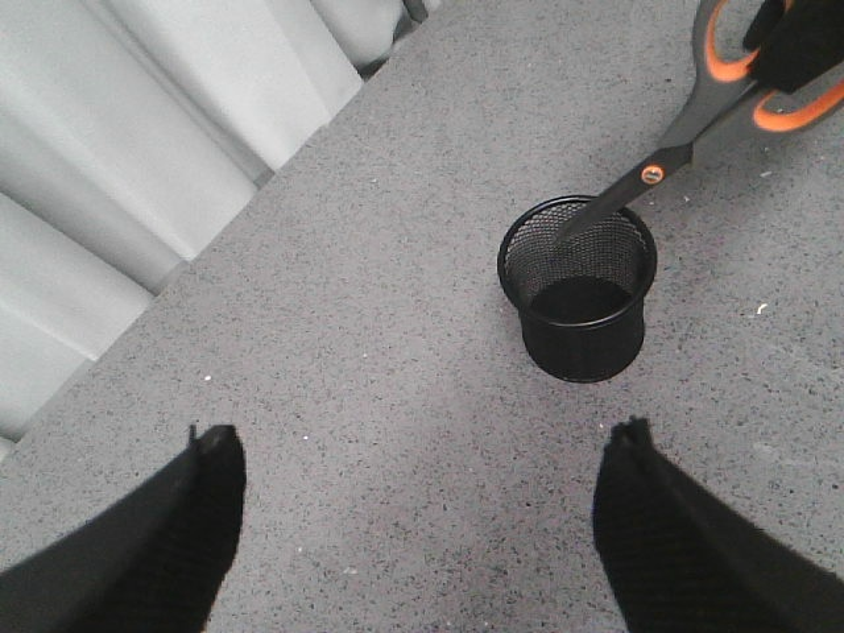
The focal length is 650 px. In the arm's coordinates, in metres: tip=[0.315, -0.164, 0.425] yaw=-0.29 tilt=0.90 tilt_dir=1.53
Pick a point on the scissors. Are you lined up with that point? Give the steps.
Scissors: at (725, 111)
Where the gripper would land, going straight down: (562, 600)
Offset right in the picture: about 0.103 m
Offset up in the picture: about 0.189 m
Picture right, in the arm's axes = (cos(yaw), sin(yaw)) = (cos(-0.29), sin(-0.29)) = (0.958, -0.286)
Picture up, in the arm's axes = (-sin(yaw), cos(yaw)) = (0.286, 0.958)
Move = offset right * picture right + offset up * picture up = 0.103 * (0.958, -0.286) + 0.189 * (0.286, 0.958) = (0.153, 0.152) m
New position = tip + move = (0.315, -0.164) + (0.153, 0.152) = (0.468, -0.012) m
Distance to move = sqrt(0.153^2 + 0.152^2) = 0.216 m
Lined up (within 0.02 m)? 0.216 >= 0.02, so no
